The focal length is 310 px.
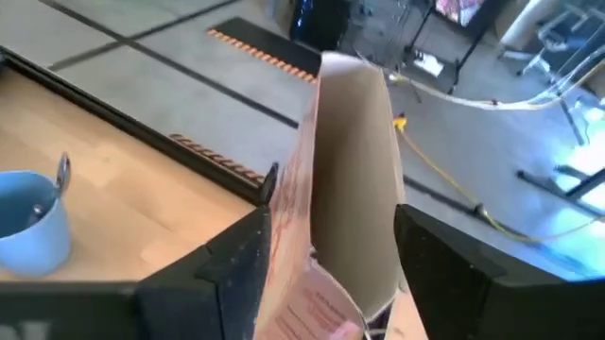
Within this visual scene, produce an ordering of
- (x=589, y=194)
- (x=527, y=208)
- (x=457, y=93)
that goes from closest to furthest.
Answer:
(x=527, y=208) < (x=589, y=194) < (x=457, y=93)

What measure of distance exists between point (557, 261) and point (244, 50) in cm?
251.5

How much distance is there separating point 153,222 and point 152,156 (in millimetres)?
121

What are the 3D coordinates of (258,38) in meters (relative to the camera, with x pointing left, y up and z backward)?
(0.363, 1.098, -2.597)

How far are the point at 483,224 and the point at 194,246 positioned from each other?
188.7 cm

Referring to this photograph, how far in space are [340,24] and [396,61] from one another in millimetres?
692

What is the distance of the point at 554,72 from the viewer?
3.814m

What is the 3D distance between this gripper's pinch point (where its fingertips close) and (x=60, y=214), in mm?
302

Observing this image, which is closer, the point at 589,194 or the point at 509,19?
the point at 589,194

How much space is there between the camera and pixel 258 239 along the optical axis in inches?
3.15

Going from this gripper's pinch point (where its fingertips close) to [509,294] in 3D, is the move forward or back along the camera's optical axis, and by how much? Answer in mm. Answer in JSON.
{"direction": "back", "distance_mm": 56}

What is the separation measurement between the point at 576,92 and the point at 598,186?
2.194 meters

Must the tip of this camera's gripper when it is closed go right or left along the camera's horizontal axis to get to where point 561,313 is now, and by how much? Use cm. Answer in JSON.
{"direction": "right", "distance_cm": 2.7}

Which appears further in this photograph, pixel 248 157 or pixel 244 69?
pixel 244 69

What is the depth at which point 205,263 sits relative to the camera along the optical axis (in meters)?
0.065

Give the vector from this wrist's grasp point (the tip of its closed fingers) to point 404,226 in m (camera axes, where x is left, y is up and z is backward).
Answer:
(-0.022, 0.000, 0.013)

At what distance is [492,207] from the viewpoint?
76.24 inches

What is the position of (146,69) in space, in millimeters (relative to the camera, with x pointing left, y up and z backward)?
(990, 626, -1944)

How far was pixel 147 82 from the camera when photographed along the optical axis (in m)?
1.866

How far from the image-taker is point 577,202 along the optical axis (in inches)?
86.55

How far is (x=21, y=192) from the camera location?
306 mm

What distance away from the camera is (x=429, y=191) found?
6.199 ft

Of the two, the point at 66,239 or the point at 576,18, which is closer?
the point at 66,239

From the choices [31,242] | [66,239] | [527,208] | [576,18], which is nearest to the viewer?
[31,242]

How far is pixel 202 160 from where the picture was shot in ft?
1.580

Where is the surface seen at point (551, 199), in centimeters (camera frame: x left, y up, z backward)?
(-177.2, -22.9, -215.1)

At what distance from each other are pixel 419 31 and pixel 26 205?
353.7 centimetres
